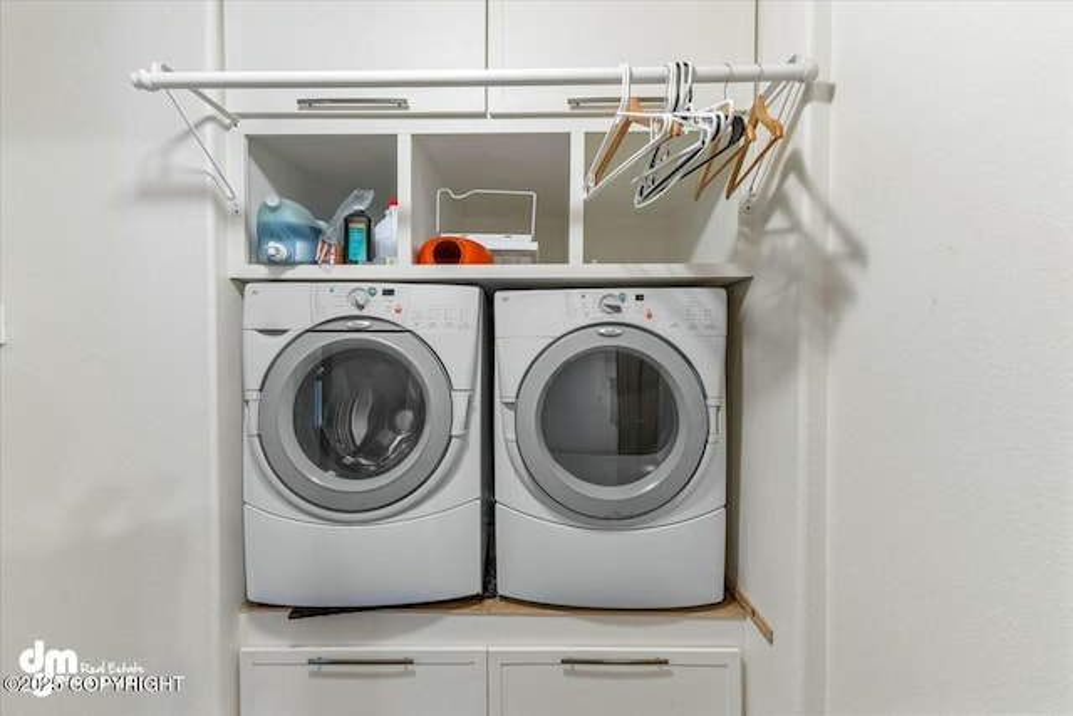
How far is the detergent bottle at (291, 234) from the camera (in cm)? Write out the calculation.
Edges: (274, 194), (274, 264)
Physical size ≈ 18.8 cm
Size in the image = 264 - 194 = 70 px
Focal length ≈ 460 px
Distance from the camera = focal length · physical size / size in the image = 460 · 18.8 / 70 = 123.5 cm
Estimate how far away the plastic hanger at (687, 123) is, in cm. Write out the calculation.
Edges: (685, 61), (639, 208)
Physical size ≈ 26.9 cm
Size in the image = √((685 - 639)² + (208 - 61)²) = 154 px
Distance from the camera = focal length · physical size / size in the image = 460 · 26.9 / 154 = 80.4 cm
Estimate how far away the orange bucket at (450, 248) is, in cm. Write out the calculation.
Edges: (416, 255), (492, 255)
Physical size ≈ 20.3 cm
Size in the image = 492 - 416 = 76 px
Distance from the camera = focal length · physical size / size in the image = 460 · 20.3 / 76 = 122.9 cm
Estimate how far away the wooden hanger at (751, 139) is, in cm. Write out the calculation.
Edges: (761, 94), (728, 199)
Physical size ≈ 20.9 cm
Size in the image = √((761 - 728)² + (199 - 94)²) = 110 px
Distance from the camera = focal length · physical size / size in the image = 460 · 20.9 / 110 = 87.4 cm
